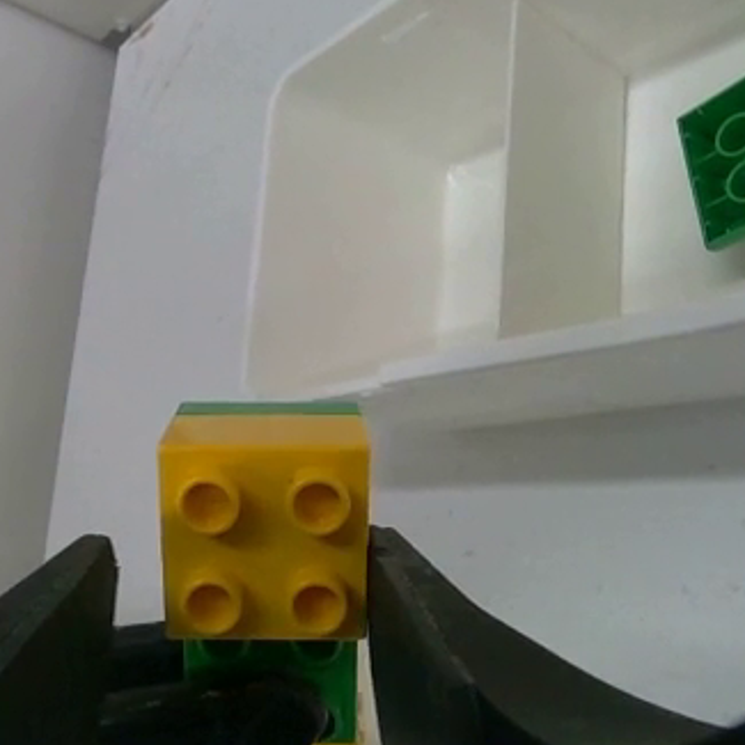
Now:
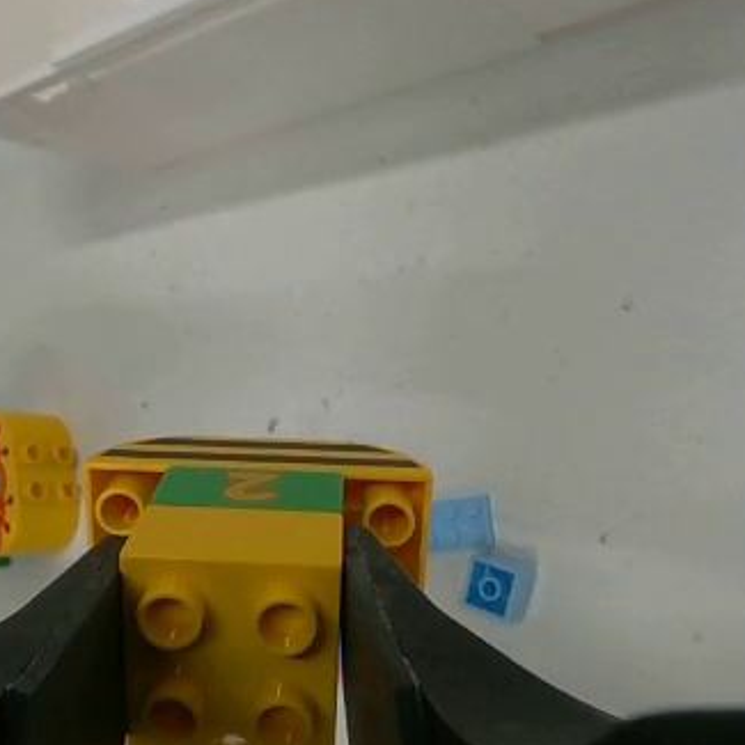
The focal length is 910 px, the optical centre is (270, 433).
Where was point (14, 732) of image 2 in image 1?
on the gripper
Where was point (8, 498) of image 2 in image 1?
hidden
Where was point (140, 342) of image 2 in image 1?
hidden
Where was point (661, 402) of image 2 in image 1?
out of view
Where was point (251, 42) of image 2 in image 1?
[583, 374]
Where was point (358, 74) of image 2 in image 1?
[691, 390]
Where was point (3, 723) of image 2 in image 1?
on the gripper
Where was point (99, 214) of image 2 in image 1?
[397, 461]
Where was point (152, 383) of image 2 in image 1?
hidden
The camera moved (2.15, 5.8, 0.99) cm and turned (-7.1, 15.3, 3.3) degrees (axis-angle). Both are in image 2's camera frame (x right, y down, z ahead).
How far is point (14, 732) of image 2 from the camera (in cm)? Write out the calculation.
Same point in image 1: it moves with the camera, so can't triangulate
Depth ≈ 7.6 cm
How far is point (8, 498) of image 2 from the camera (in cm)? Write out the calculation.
Same point in image 1: hidden, so can't triangulate
Depth ≈ 37.6 cm
